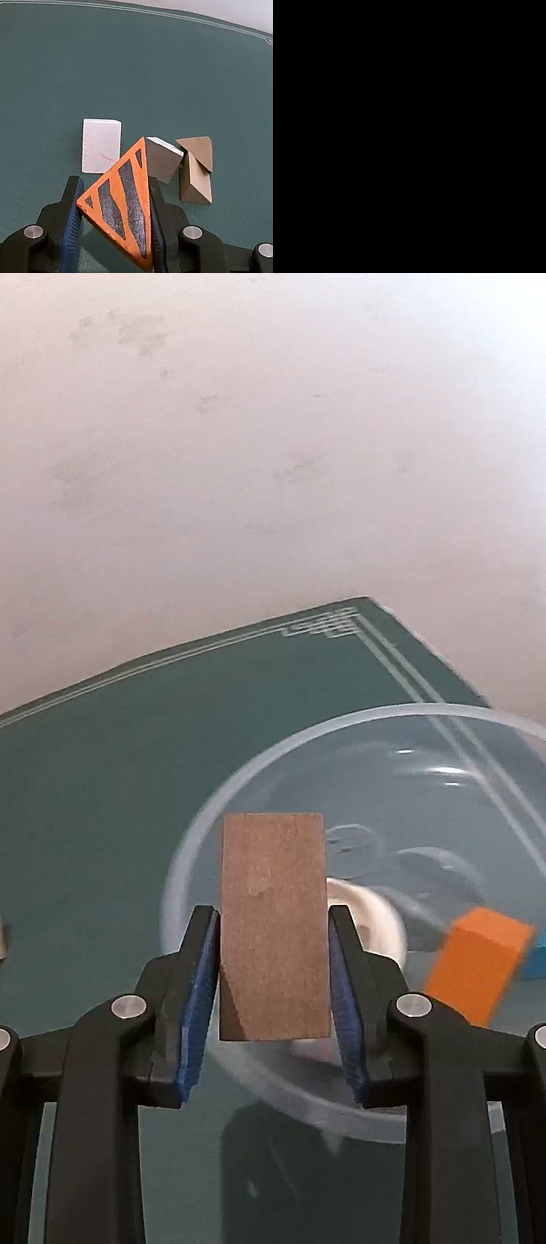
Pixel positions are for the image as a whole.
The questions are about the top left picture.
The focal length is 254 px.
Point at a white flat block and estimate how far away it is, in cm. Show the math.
Location: (102, 145)
Edges: (82, 145), (120, 147)
Apparent size = √((120 - 82)² + (147 - 145)²) = 38 px
True size ≈ 3.0 cm
Distance = focal length · true size / apparent size = 254 · 3.0 / 38 = 20.1 cm
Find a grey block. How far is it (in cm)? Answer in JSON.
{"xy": [162, 162], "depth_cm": 18.3}
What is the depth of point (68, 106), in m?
0.247
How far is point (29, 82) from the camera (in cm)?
26.9
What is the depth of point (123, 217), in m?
0.090
